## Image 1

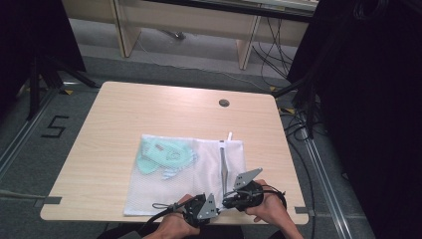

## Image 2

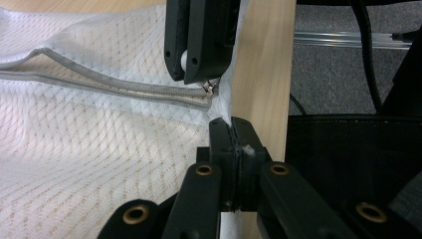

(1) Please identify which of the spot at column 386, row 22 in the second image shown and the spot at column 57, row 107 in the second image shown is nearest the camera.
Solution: The nearer one is the spot at column 57, row 107 in the second image shown.
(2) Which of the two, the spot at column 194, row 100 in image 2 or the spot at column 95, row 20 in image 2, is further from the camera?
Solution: That's the spot at column 95, row 20 in image 2.
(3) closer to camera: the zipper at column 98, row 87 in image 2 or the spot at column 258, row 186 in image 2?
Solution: The spot at column 258, row 186 in image 2.
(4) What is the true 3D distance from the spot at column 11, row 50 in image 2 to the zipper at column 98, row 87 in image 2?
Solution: Around 113 mm, point to point.
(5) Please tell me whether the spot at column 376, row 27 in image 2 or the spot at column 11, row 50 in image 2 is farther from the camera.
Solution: I think the spot at column 376, row 27 in image 2.
